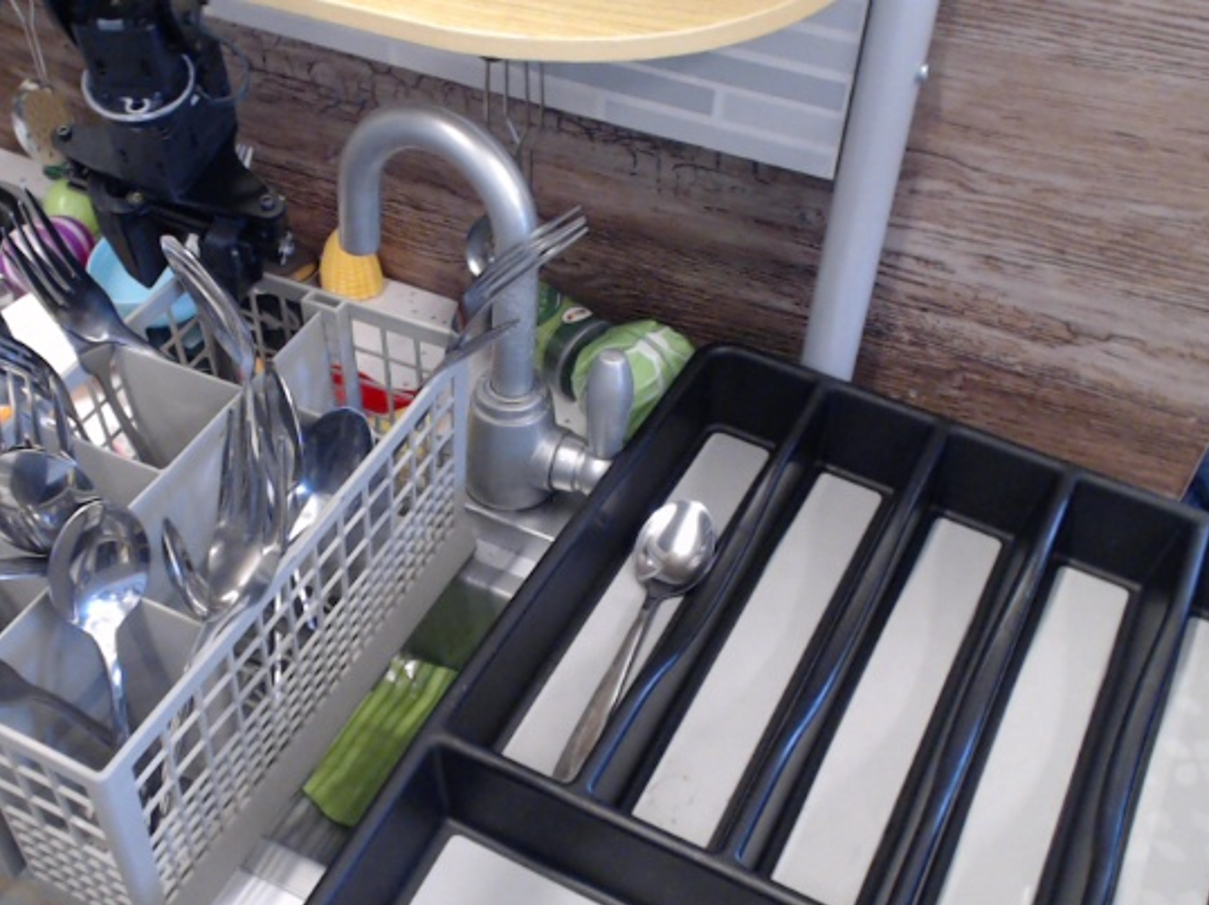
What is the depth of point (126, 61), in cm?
48.1
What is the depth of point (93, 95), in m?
0.50
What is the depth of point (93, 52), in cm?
47.8
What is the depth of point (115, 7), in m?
0.47
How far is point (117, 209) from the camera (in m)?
0.56
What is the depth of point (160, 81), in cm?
48.8
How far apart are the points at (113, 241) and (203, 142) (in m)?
0.07
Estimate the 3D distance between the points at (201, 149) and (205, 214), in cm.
2.9
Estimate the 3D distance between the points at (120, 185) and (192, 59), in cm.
7.2
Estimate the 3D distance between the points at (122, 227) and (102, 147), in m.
0.03
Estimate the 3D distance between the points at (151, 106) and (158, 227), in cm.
10.1
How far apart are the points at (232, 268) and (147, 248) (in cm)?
5.8
